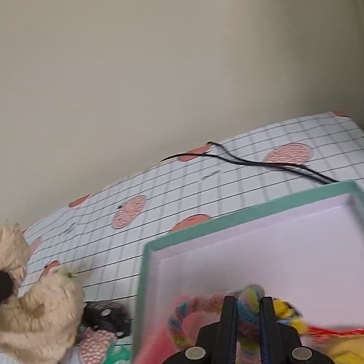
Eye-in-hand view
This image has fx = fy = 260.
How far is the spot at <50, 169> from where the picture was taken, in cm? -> 57.9 cm
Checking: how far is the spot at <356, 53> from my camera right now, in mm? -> 345 mm
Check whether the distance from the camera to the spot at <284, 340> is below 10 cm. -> yes
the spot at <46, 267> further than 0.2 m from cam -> yes
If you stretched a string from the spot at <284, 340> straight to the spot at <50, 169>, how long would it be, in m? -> 0.630 m
